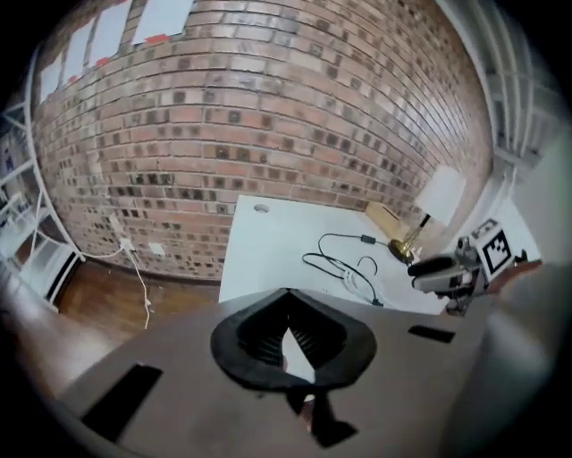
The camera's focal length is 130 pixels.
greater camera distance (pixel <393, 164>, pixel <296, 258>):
Pixel <393, 164>
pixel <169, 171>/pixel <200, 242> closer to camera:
Pixel <169, 171>
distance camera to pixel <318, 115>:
401 millimeters
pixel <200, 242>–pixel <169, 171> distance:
389 millimeters
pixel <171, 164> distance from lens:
394 millimeters
